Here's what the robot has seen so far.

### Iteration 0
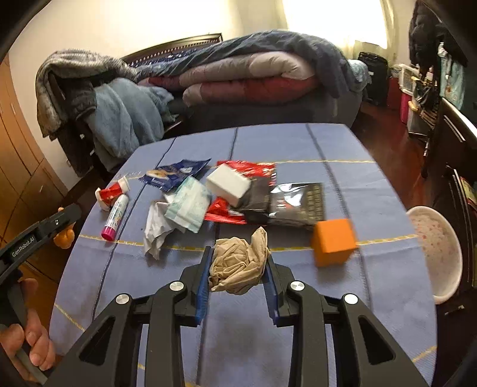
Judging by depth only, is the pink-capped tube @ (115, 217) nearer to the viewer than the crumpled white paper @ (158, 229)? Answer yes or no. No

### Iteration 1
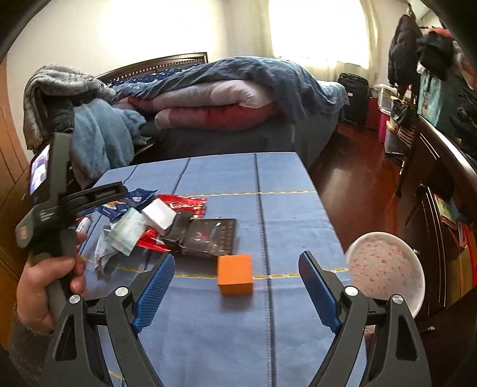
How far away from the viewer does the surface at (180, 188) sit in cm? 35.6 cm
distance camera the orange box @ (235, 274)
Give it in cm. 17.6 cm
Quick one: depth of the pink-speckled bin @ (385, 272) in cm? 33.2 cm
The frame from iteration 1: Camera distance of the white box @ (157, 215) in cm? 24.9 cm
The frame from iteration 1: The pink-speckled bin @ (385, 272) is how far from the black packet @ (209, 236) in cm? 46.3 cm

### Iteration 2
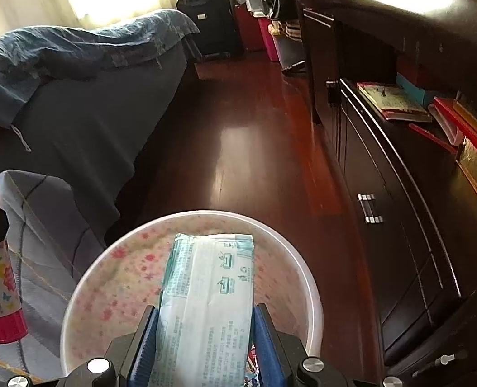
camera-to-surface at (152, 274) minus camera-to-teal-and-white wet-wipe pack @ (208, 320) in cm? 18.6 cm
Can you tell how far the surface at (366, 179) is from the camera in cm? 56.8 cm
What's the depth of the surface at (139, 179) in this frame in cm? 110.7 cm
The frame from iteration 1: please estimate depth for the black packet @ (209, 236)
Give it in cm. 22.3 cm
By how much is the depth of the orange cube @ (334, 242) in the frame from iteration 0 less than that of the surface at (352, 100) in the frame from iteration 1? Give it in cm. 162.1 cm
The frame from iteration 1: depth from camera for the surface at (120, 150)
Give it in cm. 61.2 cm
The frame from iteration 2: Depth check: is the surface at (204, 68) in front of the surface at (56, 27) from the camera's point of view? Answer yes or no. No
